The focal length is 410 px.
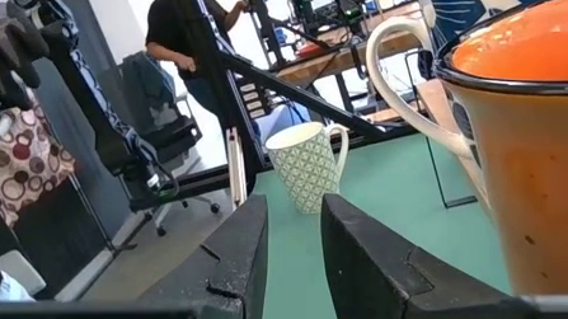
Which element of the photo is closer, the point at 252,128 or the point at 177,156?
the point at 252,128

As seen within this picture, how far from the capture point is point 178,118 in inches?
89.91

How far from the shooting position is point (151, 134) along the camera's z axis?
229.3 cm

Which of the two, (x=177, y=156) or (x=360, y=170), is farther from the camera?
(x=177, y=156)

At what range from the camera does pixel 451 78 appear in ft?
0.311

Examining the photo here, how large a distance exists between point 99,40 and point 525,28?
272.6 centimetres

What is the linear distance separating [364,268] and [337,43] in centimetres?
153.7

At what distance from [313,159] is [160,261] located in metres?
1.677

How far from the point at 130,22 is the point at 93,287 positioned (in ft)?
5.291

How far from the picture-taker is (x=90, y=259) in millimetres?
2118

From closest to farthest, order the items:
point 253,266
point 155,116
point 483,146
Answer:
point 253,266
point 483,146
point 155,116

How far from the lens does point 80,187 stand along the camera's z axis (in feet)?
6.995

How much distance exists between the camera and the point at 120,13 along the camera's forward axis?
8.385 feet

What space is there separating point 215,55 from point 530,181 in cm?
61.4

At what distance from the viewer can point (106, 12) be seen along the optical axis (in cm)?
254.4

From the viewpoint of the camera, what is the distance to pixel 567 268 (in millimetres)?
94

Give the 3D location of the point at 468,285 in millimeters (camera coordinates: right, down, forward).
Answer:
(28, 19, 64)

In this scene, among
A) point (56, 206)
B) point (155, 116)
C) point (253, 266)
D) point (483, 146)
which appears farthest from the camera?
point (155, 116)

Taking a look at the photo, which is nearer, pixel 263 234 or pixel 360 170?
pixel 263 234

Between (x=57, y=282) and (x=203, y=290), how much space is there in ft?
7.348

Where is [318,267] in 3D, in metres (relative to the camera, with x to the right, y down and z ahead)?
(0.037, 0.117, 0.453)

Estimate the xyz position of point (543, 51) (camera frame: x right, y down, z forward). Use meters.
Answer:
(0.082, -0.034, 0.133)

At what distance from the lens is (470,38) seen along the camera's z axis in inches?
4.84
